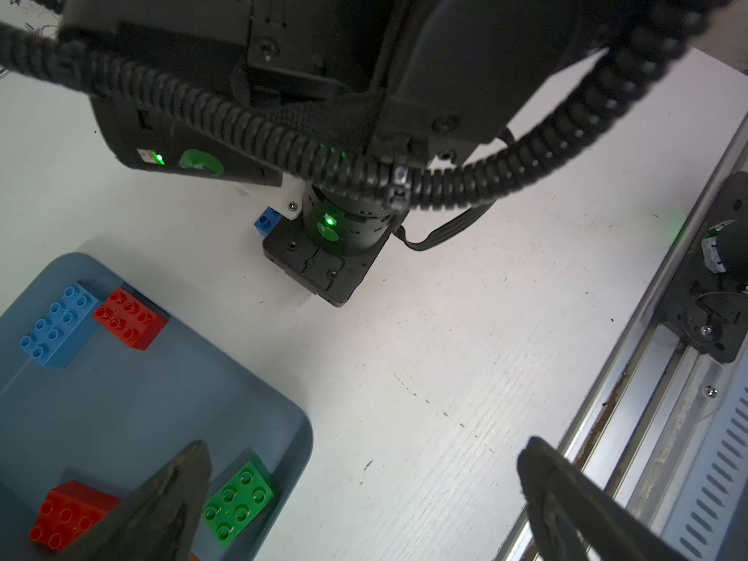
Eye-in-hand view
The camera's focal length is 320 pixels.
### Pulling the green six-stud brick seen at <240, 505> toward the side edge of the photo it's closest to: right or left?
left

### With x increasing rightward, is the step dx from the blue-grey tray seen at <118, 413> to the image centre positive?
yes

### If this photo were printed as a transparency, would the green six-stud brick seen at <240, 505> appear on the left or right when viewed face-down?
right

